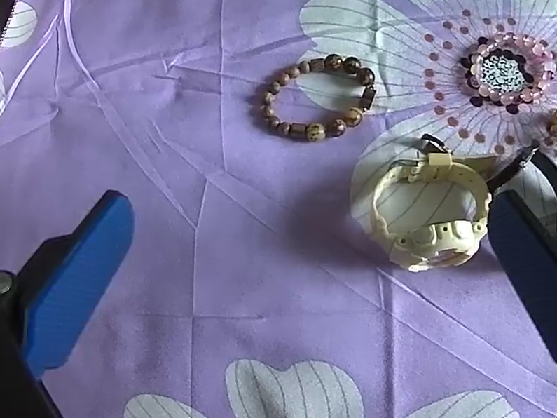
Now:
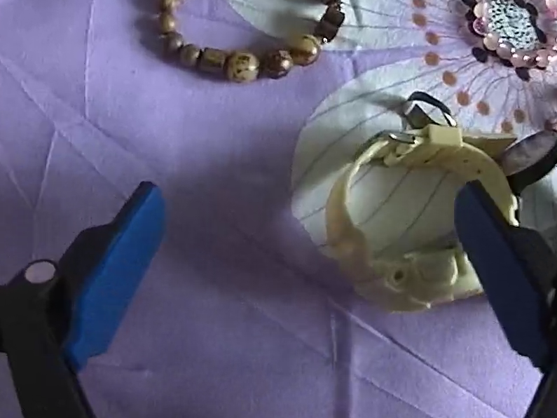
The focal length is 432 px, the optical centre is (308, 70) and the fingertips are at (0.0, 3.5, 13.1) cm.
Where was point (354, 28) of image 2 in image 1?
[385, 98]
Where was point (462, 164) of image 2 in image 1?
[459, 177]
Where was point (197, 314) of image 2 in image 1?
[294, 280]
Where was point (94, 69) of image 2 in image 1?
[227, 142]
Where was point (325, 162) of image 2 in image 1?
[370, 184]
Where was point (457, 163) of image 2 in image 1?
[456, 177]
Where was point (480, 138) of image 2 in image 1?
[466, 158]
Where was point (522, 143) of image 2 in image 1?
[506, 159]
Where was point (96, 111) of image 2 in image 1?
[231, 166]
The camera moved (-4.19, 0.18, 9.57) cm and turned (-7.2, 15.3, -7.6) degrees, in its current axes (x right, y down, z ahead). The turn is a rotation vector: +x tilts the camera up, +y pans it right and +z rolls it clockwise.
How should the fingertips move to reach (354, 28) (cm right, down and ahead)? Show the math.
Match in image 1: (385, 98)
Lens distortion: small
Corrected for the turn = (385, 98) rotated by (7.2, -15.3, 7.6) degrees = (268, 46)
Parallax in x = 268 - 354 = -86 px
Pixels from centre = 268 - 308 = -40 px
Depth = (focal length * move right - pixels from centre * move ahead) / parallax = (432 * (-4.19) - (-40) * 9.57) / (-86) = (-1810.08 - (-382.8)) / (-86) = -1427.28 / (-86) = 16.6 cm
Right of the camera = (x - centre x) * depth / focal length = (354 - 308) * 16.6 / 432 = 1.8 cm
Down from the camera = (y - centre y) * depth / focal length = (28 - 70) * 16.6 / 432 = -1.6 cm
Offset = (right, down, depth) - fingertips = (1.8, -1.6, 16.6) - (0.0, 3.5, 13.1) = (1.8, -5.1, 3.5) cm
If I closed now, would that point be between the fingertips? no
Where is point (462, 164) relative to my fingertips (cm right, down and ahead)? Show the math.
Match in image 1: (459, 177)
Lens distortion: significant, but it mostly cancels in the depth
Corrected for the turn = (459, 177) rotated by (7.2, -15.3, 7.6) degrees = (325, 127)
Parallax in x = 325 - 462 = -137 px
Pixels from centre = 325 - 308 = 17 px
Depth = (focal length * move right - pixels from centre * move ahead) / parallax = (432 * (-4.19) - 17 * 9.57) / (-137) = (-1810.08 - 162.69) / (-137) = -1972.77 / (-137) = 14.4 cm
Right of the camera: about 5.4 cm
Down from the camera: about 3.4 cm
Offset = (right, down, depth) - fingertips = (5.4, 3.4, 14.4) - (0.0, 3.5, 13.1) = (5.4, -0.1, 1.3) cm
If I closed now, would that point be between the fingertips? no
